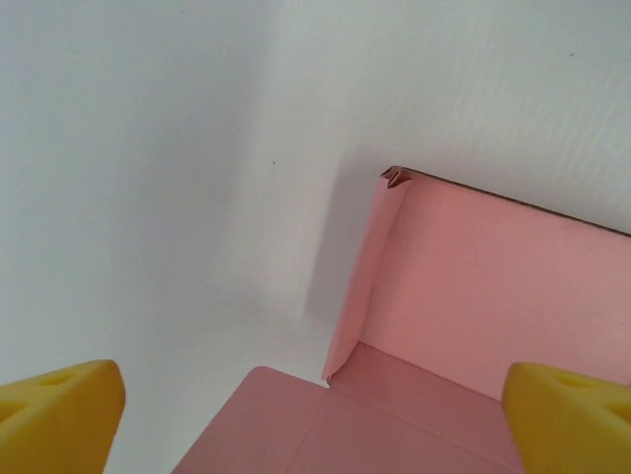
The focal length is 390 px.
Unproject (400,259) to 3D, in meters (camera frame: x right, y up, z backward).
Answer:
(0.044, -0.011, -0.194)

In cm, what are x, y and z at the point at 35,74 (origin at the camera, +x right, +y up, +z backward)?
(-17.9, 10.5, -24.8)

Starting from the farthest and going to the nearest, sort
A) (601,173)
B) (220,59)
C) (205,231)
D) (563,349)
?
1. (205,231)
2. (220,59)
3. (563,349)
4. (601,173)

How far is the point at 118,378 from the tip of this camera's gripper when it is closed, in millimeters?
49

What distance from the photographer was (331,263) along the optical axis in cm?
20.7

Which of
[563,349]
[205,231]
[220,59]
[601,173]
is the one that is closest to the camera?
[601,173]

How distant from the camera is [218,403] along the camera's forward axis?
0.263 meters

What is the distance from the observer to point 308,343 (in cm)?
22.5

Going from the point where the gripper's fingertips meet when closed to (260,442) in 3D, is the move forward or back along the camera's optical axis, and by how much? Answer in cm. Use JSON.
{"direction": "forward", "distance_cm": 4.2}

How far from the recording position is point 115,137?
9.35 inches

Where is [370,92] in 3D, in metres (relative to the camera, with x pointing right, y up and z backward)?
(0.027, 0.067, -0.179)

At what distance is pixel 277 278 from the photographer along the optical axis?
22.2 cm

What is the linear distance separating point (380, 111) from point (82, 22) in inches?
7.32

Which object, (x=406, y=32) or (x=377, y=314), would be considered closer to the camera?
(x=406, y=32)

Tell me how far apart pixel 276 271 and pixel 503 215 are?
12.0 cm

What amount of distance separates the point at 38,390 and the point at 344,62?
16.8 centimetres

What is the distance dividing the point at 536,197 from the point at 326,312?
118 mm

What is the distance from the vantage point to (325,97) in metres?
0.187

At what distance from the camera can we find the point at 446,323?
19.4 centimetres

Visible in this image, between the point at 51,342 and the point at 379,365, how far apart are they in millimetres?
273

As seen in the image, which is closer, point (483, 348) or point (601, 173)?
point (601, 173)

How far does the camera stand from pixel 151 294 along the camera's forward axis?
0.260 meters

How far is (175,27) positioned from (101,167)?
0.333ft

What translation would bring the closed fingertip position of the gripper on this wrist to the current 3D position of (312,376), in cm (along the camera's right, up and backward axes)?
(-0.2, -4.9, -13.7)

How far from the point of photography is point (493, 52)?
0.159m

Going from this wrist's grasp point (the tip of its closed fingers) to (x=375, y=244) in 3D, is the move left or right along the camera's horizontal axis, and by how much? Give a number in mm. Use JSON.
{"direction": "right", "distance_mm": 27}

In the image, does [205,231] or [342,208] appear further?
[205,231]
